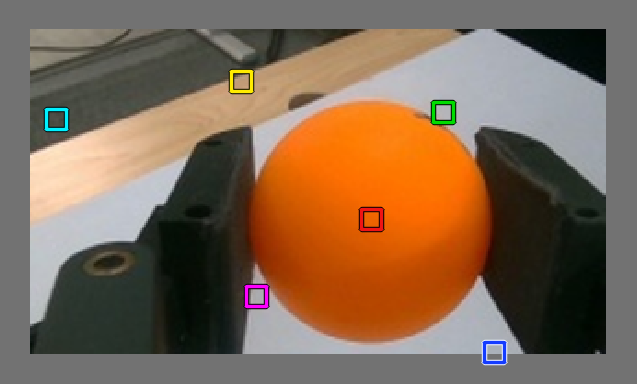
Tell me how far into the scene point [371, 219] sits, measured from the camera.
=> 3 inches
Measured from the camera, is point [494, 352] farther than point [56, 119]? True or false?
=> false
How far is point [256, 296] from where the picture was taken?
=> 13 inches
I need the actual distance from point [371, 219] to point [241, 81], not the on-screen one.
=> 20 inches
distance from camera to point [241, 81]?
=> 22 inches
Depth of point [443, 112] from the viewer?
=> 20 inches
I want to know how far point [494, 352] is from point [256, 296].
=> 6 inches
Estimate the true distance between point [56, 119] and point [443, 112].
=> 55 inches
